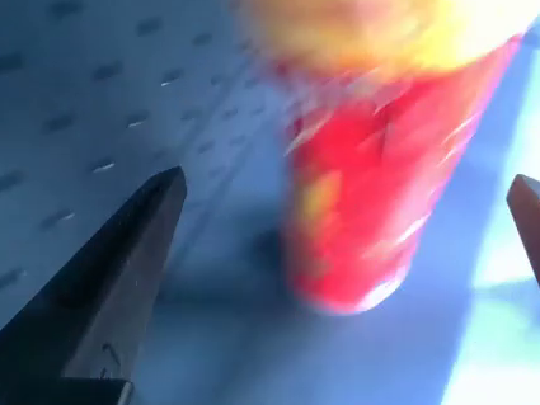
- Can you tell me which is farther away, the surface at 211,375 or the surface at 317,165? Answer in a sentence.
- Looking at the surface at 211,375 and the surface at 317,165, the one further back is the surface at 211,375.
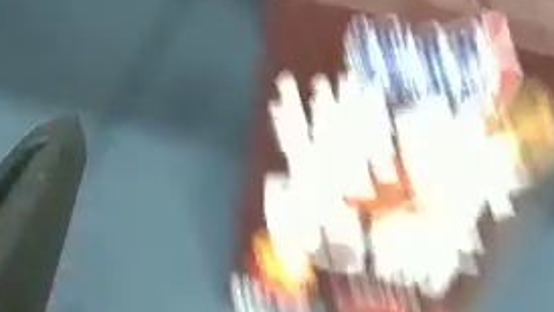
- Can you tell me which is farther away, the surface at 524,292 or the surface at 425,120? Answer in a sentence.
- Looking at the surface at 524,292 and the surface at 425,120, the one further back is the surface at 524,292.
